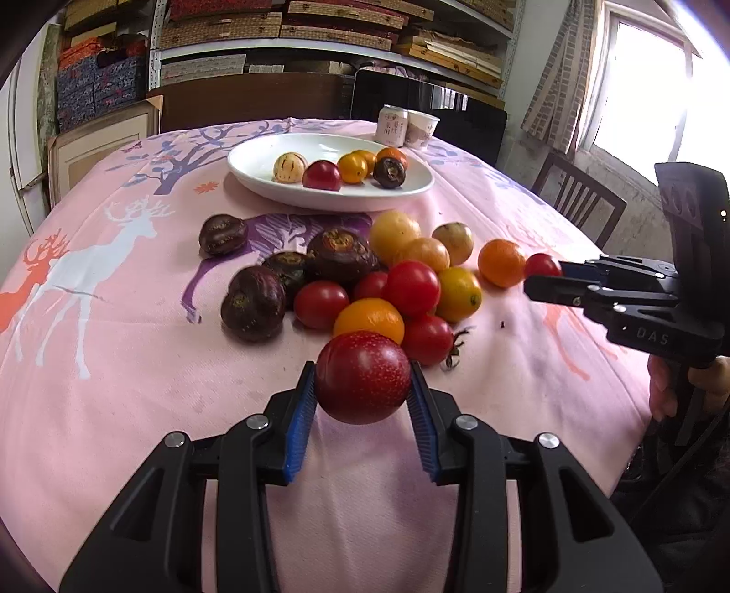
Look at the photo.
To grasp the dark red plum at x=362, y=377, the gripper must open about 0.04 metres.
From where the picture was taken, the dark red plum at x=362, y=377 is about 0.09 metres away.
